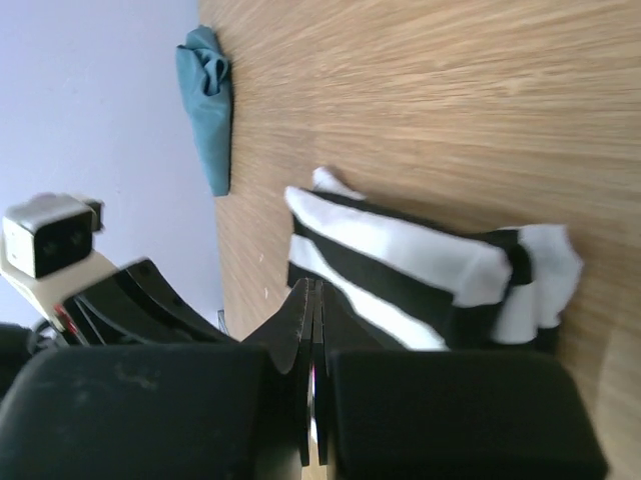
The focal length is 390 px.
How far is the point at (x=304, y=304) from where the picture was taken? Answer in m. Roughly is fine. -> Roughly 0.11 meters from the viewpoint.
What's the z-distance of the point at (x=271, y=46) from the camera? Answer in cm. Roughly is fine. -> I'd estimate 34 centimeters.
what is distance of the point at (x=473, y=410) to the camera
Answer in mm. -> Maybe 31 millimeters.
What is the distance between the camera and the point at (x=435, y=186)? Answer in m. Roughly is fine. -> The camera is 0.17 meters from the point at (x=435, y=186).
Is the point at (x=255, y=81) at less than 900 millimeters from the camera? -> Yes
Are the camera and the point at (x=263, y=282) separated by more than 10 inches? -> Yes
